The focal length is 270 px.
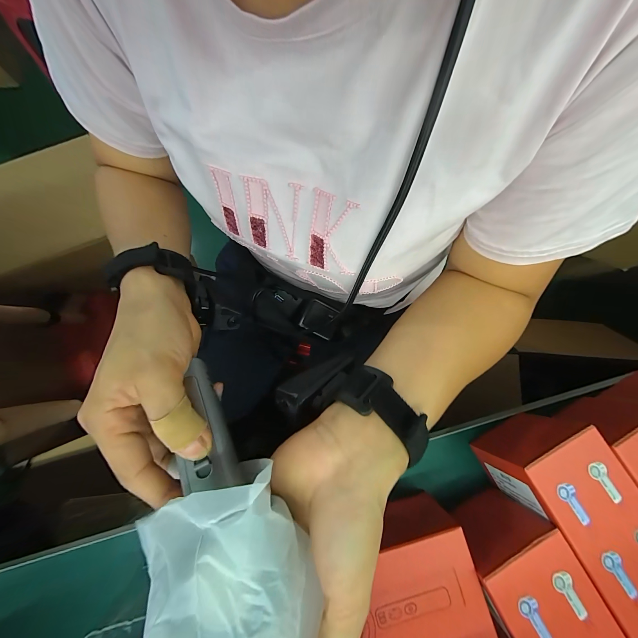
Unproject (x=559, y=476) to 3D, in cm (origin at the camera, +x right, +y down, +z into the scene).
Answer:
(19.8, 13.0, 22.1)

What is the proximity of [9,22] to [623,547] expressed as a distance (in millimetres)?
1954

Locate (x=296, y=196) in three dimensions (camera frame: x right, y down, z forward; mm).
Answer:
(-15, -84, 184)

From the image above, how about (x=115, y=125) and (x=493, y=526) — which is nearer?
(x=115, y=125)

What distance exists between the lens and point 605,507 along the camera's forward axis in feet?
0.70

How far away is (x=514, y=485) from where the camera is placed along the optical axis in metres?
0.25

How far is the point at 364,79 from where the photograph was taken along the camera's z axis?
0.13 m

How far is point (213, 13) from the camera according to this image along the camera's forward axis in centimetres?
14.0

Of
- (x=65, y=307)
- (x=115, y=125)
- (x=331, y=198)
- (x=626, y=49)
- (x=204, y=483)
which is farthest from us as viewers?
(x=65, y=307)

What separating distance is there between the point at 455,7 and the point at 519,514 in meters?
0.36

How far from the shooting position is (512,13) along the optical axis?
4.14 inches

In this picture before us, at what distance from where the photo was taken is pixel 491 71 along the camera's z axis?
0.383 ft

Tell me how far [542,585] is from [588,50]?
0.33 meters

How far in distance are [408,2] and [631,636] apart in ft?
1.38

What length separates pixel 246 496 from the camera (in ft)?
0.42

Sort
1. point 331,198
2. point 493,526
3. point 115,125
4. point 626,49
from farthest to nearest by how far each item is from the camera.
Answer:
point 493,526, point 115,125, point 331,198, point 626,49

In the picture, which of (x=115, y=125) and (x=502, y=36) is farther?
(x=115, y=125)

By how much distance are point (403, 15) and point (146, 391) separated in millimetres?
216

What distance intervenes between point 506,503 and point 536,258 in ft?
0.78

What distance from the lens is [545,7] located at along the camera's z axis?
10.1cm

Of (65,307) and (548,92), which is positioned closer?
(548,92)

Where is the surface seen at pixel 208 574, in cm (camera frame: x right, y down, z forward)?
(-4.9, 11.3, 11.9)

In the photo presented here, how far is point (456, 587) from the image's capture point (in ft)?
0.68
